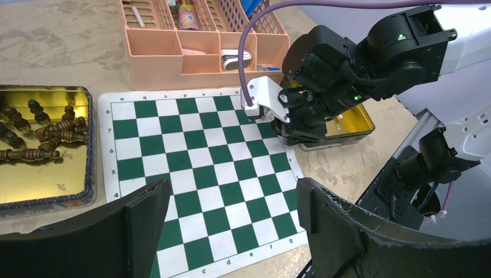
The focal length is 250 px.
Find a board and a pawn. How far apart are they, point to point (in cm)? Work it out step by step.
Board: pixel (179, 135), depth ≈ 43.8 cm
Pawn: pixel (41, 117), depth ≈ 36.5 cm
Gap across the image ≈ 18.7 cm
Depth gap = 43.8 − 36.5 = 7.3 cm
Straight-line distance = √(gap across the image² + depth gap²) = √(18.7² + 7.3²) = 20.1 cm
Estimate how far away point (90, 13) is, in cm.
51.2
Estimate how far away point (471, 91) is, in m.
0.638
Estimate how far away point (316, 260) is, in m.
0.115
